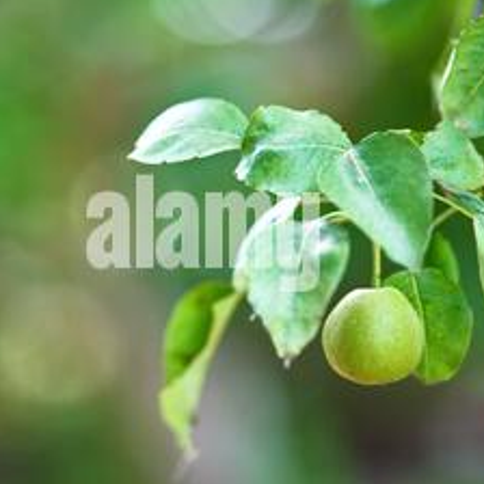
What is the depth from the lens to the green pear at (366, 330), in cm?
99.8
